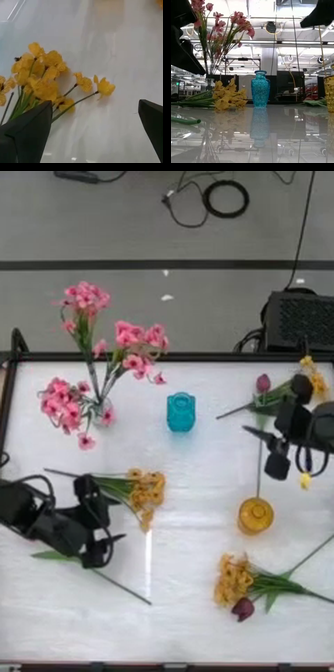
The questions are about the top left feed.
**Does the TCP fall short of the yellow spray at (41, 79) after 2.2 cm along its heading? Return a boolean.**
True

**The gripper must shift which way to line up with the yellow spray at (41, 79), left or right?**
Left.

